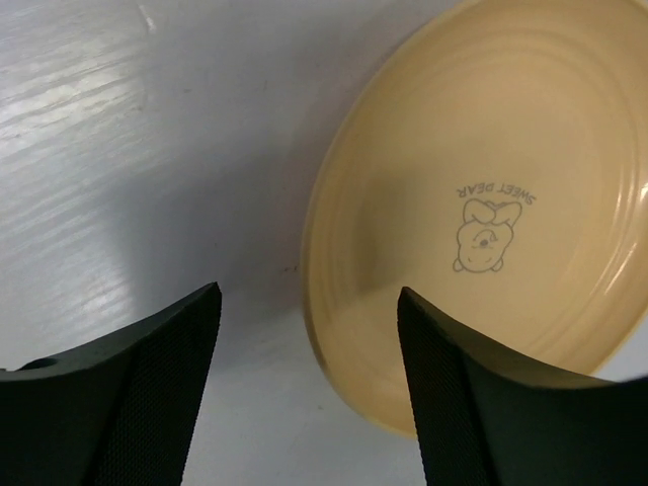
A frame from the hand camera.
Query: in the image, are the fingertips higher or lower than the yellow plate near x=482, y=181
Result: In the image, the fingertips appear lower than the yellow plate near x=482, y=181.
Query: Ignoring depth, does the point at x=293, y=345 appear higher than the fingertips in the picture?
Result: No.
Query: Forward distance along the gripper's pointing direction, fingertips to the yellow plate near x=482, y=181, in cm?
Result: Approximately 4.9cm.
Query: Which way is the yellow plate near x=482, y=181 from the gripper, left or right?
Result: Hmm, right.
